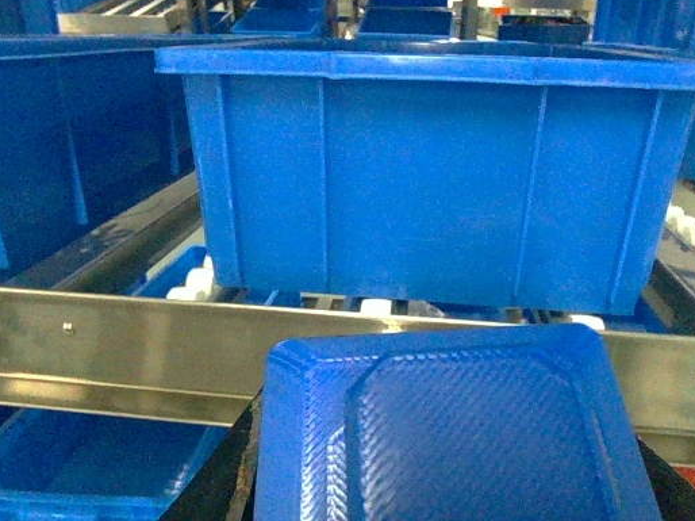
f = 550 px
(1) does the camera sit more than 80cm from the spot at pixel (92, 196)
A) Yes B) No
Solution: B) No
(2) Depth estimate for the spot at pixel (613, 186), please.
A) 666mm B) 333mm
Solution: B) 333mm
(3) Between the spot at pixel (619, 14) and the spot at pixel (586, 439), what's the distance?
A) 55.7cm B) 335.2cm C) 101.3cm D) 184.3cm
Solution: C) 101.3cm
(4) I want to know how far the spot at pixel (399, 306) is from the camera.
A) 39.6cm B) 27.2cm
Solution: A) 39.6cm
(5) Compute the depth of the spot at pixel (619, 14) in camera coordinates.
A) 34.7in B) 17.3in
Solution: A) 34.7in
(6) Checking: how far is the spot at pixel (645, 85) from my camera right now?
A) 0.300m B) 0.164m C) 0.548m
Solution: A) 0.300m
